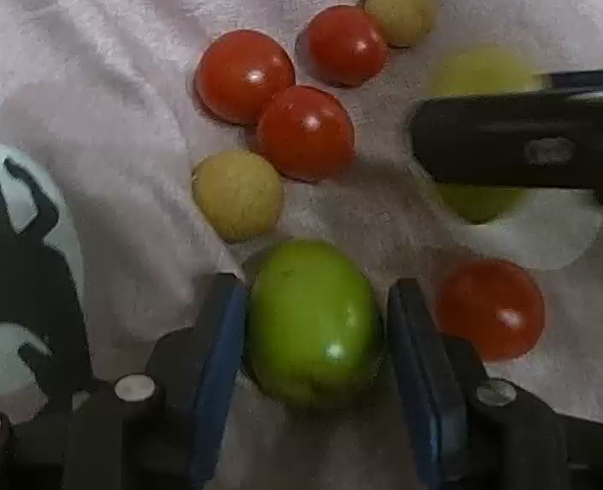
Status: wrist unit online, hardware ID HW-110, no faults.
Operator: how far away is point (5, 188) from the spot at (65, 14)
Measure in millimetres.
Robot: 53 mm
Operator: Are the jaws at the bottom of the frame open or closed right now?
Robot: Open, around the green item
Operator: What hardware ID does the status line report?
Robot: The reported hardware ID is HW-110.
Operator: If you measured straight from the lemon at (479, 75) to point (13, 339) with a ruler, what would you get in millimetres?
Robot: 135 mm
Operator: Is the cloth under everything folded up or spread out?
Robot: Spread out, slightly wrinkled
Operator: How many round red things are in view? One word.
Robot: Four
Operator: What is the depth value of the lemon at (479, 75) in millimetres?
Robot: 114 mm
